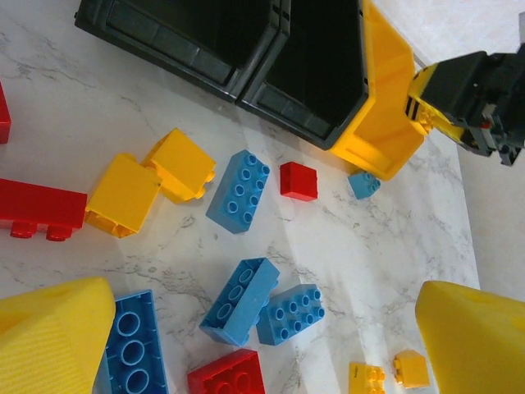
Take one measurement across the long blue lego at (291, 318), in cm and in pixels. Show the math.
Real size ≈ 3.5 cm
Edge pixels: (277, 295), (299, 332)
Apparent size = √((299 − 277)² + (332 − 295)²) = 43 px
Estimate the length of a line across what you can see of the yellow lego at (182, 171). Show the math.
Real size ≈ 4.6 cm
Edge pixels: (156, 145), (204, 193)
Apparent size = √((204 − 156)² + (193 − 145)²) = 68 px
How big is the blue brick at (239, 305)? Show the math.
Real size ≈ 6.6 cm
Edge pixels: (219, 340), (267, 259)
Apparent size = √((267 − 219)² + (340 − 259)²) = 94 px
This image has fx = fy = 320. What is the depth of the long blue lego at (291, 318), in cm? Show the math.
Depth = focal length × real size / apparent size = 320 × 3.5 / 43 = 26.0 cm
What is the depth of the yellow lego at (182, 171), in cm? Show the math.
Depth = focal length × real size / apparent size = 320 × 4.6 / 68 = 21.6 cm
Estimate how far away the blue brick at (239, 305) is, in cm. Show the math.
Depth = focal length × real size / apparent size = 320 × 6.6 / 94 = 22.5 cm
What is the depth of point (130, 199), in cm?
18.8
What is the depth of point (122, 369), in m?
0.176
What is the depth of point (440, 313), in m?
0.083
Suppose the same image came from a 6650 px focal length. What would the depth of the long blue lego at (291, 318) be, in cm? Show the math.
Depth = focal length × real size / apparent size = 6650 × 3.5 / 43 = 541.3 cm
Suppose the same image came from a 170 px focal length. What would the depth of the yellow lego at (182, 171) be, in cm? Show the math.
Depth = focal length × real size / apparent size = 170 × 4.6 / 68 = 11.5 cm
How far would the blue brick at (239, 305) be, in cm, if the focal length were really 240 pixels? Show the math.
Depth = focal length × real size / apparent size = 240 × 6.6 / 94 = 16.9 cm
